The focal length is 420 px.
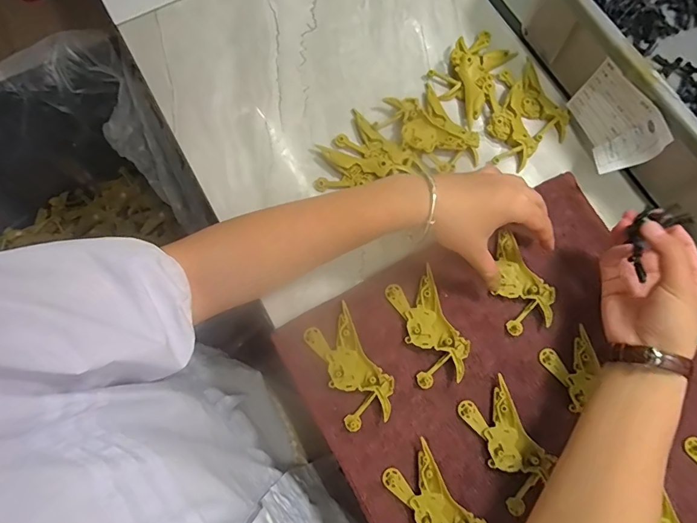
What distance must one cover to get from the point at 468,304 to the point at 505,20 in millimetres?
346

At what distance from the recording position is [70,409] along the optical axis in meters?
0.210

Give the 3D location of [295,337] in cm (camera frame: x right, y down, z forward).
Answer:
(-4.9, 7.0, 38.6)

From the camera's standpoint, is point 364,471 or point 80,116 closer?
point 364,471

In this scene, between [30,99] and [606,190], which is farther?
[30,99]

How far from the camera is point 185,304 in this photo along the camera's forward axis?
0.298m

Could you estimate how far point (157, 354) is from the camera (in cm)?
25.1

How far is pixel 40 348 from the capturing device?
0.196 metres

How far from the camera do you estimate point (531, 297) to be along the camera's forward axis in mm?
393

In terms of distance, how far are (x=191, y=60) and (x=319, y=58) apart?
142 mm

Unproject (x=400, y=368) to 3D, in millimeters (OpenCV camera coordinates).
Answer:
(47, 97, 381)

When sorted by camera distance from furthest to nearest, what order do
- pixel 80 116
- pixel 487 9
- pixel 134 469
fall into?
pixel 80 116, pixel 487 9, pixel 134 469

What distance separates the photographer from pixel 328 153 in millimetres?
428

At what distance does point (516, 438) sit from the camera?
1.187 ft

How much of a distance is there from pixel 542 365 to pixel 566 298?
0.066m

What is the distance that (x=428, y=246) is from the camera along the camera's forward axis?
40.7cm

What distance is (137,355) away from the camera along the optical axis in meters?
0.237

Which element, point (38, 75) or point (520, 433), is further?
point (38, 75)

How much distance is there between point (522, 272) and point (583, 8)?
258 millimetres

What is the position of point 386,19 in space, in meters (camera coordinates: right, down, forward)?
(0.045, -0.282, 0.488)

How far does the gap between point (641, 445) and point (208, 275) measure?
329 mm

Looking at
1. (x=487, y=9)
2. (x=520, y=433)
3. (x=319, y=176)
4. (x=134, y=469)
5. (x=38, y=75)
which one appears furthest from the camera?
(x=38, y=75)

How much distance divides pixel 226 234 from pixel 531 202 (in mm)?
242
